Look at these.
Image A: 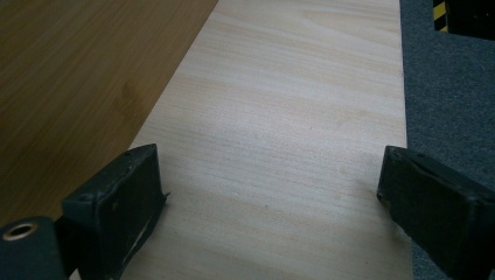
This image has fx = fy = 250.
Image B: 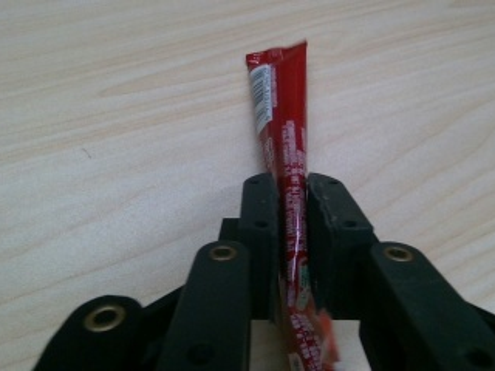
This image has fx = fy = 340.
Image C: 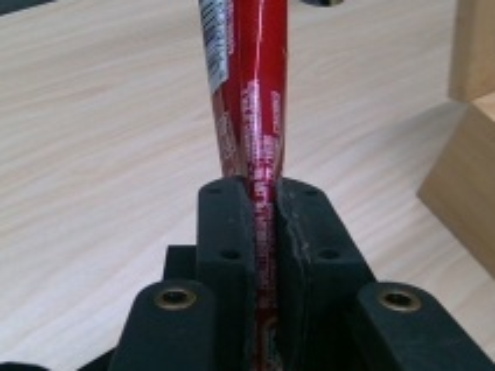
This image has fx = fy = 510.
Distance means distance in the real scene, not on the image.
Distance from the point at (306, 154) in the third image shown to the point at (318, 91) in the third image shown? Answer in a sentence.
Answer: They're about 6.0 cm apart.
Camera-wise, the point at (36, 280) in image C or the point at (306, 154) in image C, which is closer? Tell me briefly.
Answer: Closer: the point at (36, 280) in image C
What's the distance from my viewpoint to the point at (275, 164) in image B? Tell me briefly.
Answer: 10.2 cm or so.
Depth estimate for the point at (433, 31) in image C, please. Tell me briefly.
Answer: Roughly 41.2 cm from the viewpoint.
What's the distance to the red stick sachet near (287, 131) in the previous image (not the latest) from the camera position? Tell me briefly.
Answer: About 10.3 cm.
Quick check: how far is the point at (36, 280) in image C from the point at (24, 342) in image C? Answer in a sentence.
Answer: My estimate is 3.2 cm.
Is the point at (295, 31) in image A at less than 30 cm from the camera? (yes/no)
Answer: yes
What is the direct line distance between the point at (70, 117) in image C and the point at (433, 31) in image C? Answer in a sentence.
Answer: They're about 28.6 cm apart.
